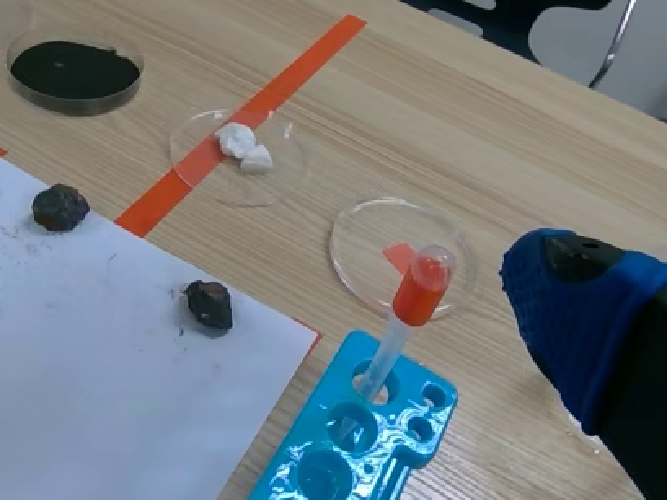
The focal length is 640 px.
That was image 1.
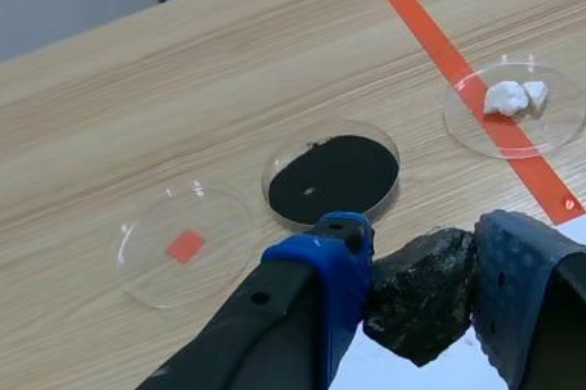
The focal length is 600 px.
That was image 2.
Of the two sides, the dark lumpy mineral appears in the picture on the right.
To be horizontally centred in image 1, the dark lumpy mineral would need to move right.
